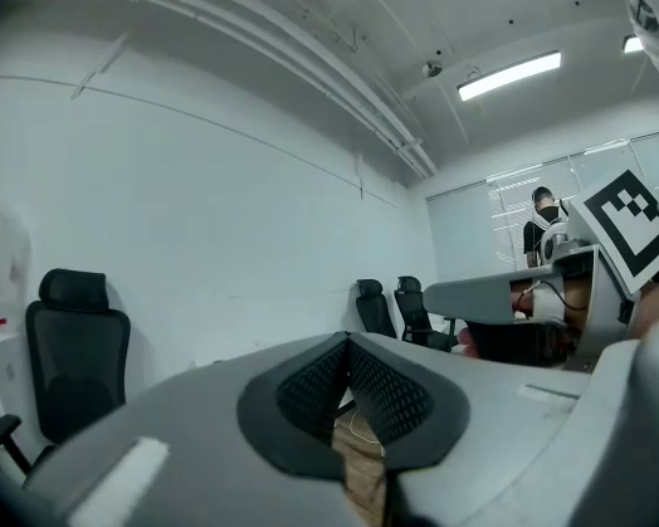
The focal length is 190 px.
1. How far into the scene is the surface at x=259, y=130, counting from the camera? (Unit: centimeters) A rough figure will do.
Close to 129 cm.
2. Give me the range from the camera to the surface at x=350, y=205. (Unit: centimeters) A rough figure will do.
194 cm or so.
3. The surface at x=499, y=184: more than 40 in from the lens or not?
yes
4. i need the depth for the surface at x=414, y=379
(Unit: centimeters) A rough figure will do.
It's roughly 6 cm from the lens.
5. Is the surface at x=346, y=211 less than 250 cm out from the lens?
yes
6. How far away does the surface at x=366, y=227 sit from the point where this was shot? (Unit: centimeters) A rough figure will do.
It's about 207 cm away.
